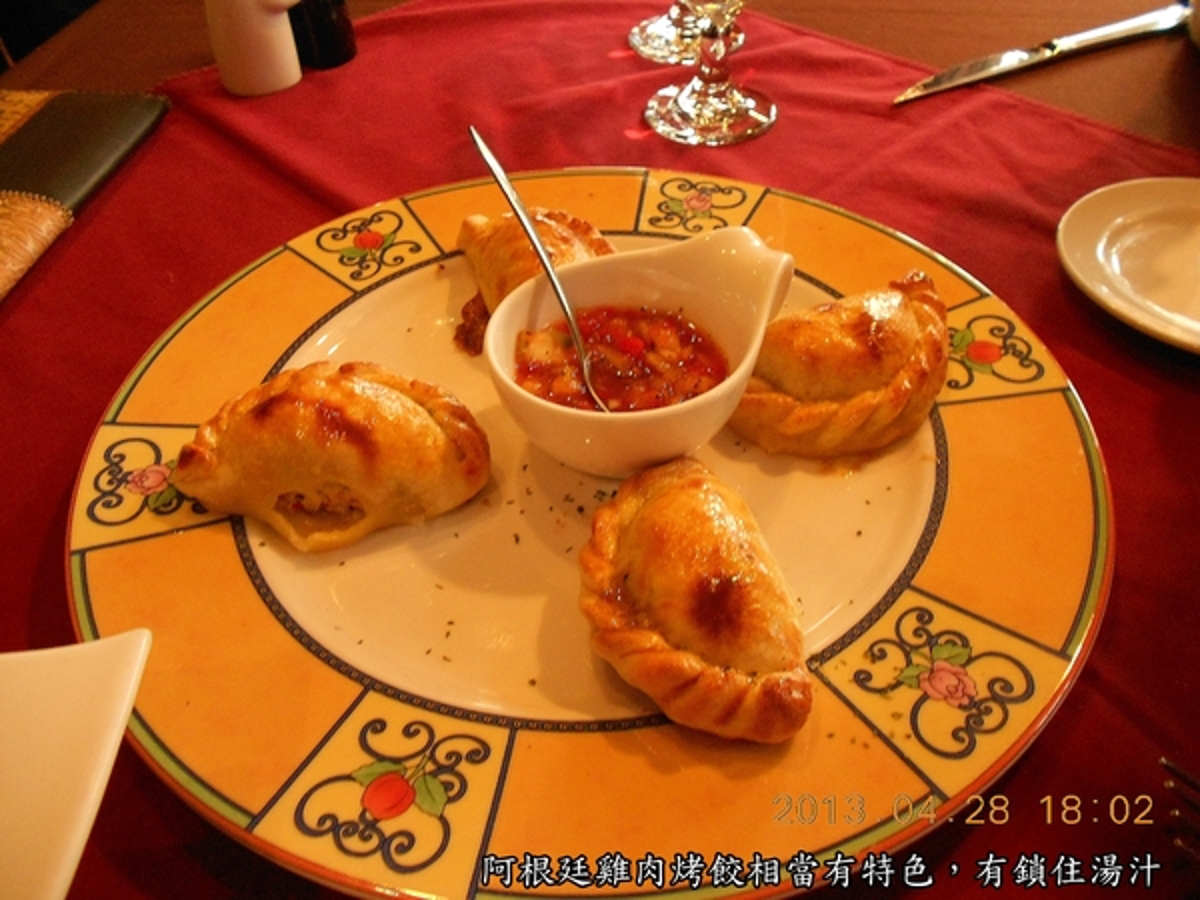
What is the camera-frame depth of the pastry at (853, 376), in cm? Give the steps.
Edges: (730, 419), (949, 344)
Actual size parallel to the image plane ≈ 7.4 cm
Size in pixels = sqrt((949 - 730)^2 + (419 - 344)^2) = 231 px
Focal length ≈ 900 px
Distance = focal length * actual size / size in pixels = 900 * 7.4 / 231 = 28.8 cm
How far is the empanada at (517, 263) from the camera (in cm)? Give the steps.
Edges: (454, 340), (599, 230)
Actual size parallel to the image plane ≈ 6.5 cm
Size in pixels = sqrt((599 - 454)^2 + (340 - 230)^2) = 182 px
Distance = focal length * actual size / size in pixels = 900 * 6.5 / 182 = 32.1 cm
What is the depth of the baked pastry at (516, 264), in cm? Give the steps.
Edges: (454, 340), (599, 230)
Actual size parallel to the image plane ≈ 6.5 cm
Size in pixels = sqrt((599 - 454)^2 + (340 - 230)^2) = 182 px
Distance = focal length * actual size / size in pixels = 900 * 6.5 / 182 = 32.1 cm
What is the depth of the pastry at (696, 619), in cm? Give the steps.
Edges: (649, 468), (780, 743)
Actual size parallel to the image plane ≈ 7.6 cm
Size in pixels = sqrt((780 - 649)^2 + (743 - 468)^2) = 305 px
Distance = focal length * actual size / size in pixels = 900 * 7.6 / 305 = 22.4 cm
